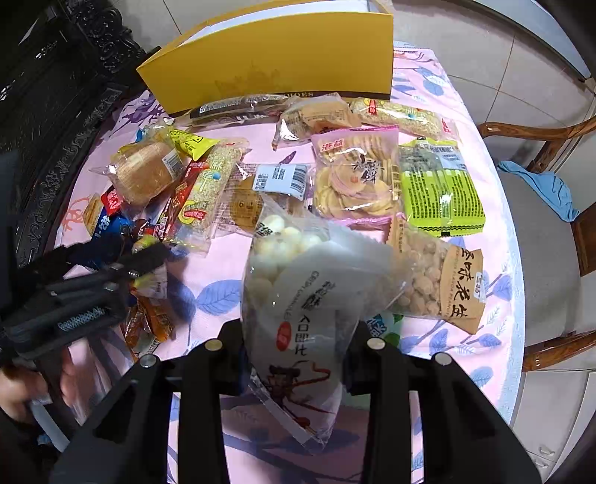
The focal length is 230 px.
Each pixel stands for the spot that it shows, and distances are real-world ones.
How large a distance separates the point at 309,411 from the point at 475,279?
136mm

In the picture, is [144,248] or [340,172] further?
[340,172]

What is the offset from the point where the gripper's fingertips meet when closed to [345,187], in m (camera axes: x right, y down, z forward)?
(0.035, -0.079, 0.034)

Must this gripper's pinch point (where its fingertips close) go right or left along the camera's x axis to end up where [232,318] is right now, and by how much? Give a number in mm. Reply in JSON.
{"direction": "left", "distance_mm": 50}

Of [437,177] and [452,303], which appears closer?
[452,303]

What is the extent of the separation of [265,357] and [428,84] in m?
0.375

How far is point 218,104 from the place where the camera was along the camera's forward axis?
0.753 ft

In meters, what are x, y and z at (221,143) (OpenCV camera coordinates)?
(-0.080, -0.109, 0.223)

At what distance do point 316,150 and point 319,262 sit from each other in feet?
0.485

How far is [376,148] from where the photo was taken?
0.560 feet

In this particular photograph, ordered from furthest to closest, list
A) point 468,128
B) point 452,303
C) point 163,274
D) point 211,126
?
point 211,126, point 468,128, point 163,274, point 452,303

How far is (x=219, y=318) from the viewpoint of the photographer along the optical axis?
0.169 m

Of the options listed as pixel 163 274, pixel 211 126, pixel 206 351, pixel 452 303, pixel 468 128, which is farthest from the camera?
pixel 211 126

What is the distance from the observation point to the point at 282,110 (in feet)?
0.727

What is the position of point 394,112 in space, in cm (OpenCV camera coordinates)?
(10.2, -13.5, 19.3)

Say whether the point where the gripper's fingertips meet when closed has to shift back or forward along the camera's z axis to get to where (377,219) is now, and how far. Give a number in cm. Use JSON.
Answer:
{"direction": "forward", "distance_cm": 3.0}

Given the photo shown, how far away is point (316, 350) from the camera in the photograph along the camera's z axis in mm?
75

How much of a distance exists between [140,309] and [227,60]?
0.273m

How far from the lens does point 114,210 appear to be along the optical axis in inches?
7.76

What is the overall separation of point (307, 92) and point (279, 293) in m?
0.253

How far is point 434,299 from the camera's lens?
124mm

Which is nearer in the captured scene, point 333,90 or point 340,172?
point 340,172

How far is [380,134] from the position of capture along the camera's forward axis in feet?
0.580

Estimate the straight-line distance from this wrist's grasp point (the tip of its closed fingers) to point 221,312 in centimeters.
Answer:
7.5

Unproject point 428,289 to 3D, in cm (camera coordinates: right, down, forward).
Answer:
(8.5, 2.9, 12.7)

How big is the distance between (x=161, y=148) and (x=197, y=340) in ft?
0.610

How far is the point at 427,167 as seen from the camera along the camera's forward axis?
0.549 ft
